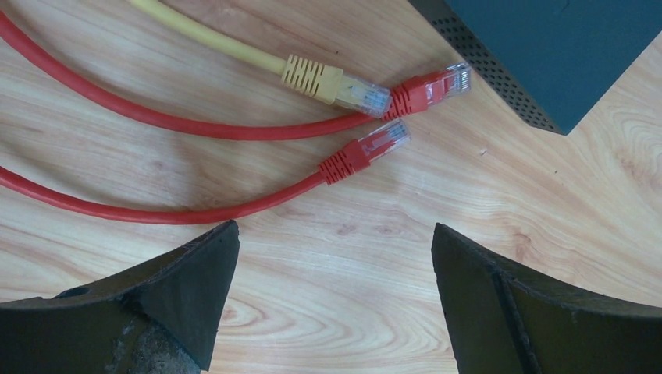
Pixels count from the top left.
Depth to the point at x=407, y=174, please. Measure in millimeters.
169 millimeters
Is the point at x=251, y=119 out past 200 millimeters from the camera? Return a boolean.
false
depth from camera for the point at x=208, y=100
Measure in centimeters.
13.6 centimeters
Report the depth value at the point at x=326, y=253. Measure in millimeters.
177 millimeters
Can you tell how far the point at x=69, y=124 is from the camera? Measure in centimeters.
12.9 centimeters
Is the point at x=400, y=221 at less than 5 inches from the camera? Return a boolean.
false
